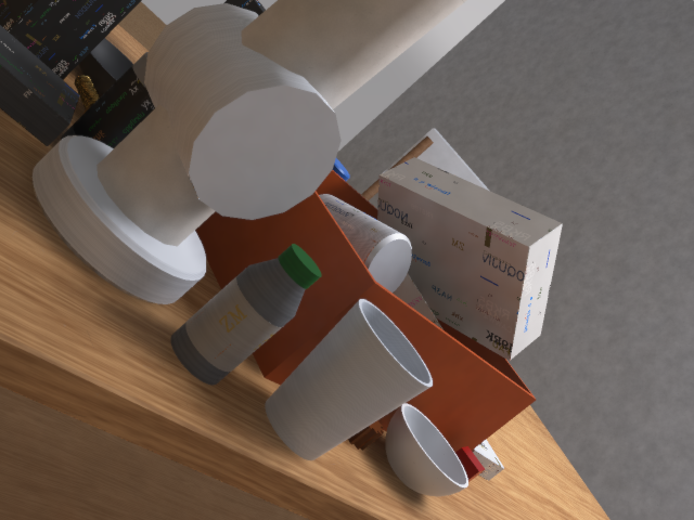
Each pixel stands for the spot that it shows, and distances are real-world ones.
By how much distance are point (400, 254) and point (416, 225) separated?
132 millimetres

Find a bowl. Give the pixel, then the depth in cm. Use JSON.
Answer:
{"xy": [416, 460], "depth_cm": 70.6}

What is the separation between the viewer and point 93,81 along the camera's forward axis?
0.81m

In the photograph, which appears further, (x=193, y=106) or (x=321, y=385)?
(x=321, y=385)

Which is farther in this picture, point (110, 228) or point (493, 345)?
point (493, 345)

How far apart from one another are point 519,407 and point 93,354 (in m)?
0.58

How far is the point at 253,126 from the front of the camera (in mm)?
512

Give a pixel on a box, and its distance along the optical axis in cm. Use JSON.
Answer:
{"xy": [21, 86], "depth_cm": 59.3}

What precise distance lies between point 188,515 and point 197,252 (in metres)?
1.08

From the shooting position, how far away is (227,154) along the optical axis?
51.8cm

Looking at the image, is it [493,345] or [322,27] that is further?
[493,345]

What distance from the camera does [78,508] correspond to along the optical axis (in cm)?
131.3

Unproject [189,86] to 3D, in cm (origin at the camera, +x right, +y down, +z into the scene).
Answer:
(-10.4, -11.4, 52.3)

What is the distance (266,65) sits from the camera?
1.694 feet

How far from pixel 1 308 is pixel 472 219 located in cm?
52.7

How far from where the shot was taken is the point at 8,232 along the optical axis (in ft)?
1.58

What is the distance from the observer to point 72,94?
0.66 meters

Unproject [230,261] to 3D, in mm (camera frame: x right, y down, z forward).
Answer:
(-105, 1, 715)

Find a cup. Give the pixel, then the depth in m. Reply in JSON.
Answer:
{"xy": [347, 382], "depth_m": 0.567}

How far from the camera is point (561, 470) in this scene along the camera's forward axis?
1.49m

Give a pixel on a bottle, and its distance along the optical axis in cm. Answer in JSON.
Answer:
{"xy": [244, 315], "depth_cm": 53.3}
